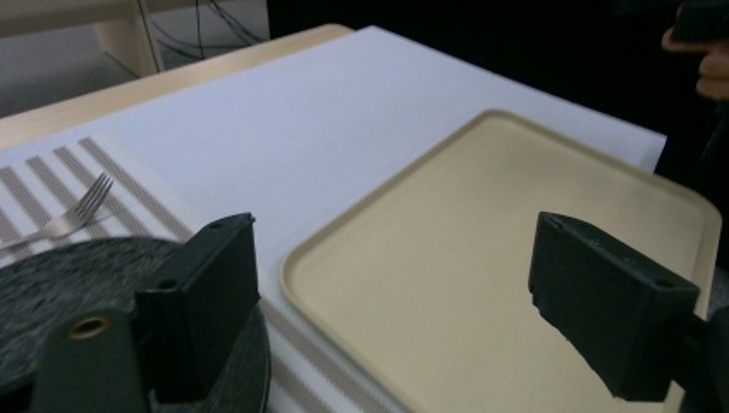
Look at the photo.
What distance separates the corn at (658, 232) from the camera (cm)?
I don't see any corn in this image.
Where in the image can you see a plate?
(54, 284)
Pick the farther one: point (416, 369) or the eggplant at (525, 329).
This image doesn't seem to have an eggplant in it.
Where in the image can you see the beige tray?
(518, 258)
